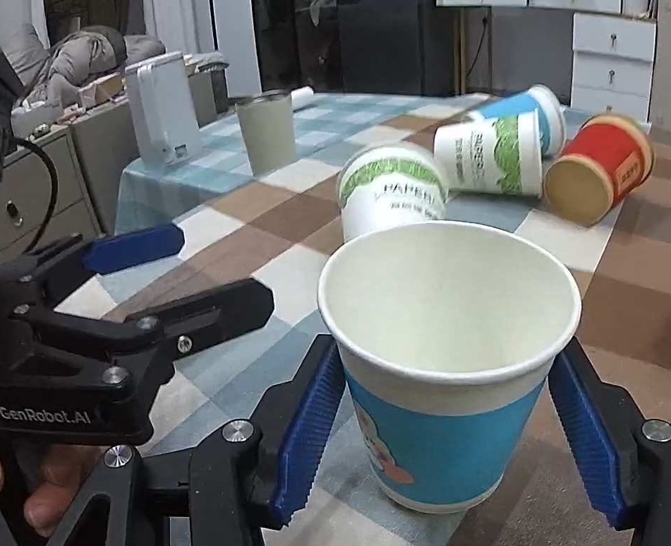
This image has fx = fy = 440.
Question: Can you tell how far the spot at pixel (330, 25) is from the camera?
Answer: 254.7 cm

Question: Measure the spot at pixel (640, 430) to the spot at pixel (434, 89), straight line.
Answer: 240.0 cm

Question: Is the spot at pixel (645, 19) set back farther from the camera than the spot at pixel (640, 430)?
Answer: yes

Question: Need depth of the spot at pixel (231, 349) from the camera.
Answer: 22.3 cm

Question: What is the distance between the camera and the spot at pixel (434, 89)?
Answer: 218.0 cm

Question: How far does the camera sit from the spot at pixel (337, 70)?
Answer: 271.8 cm

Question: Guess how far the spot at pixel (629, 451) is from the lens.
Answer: 6.1 cm

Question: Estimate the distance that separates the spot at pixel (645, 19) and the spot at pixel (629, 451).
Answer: 190.4 cm

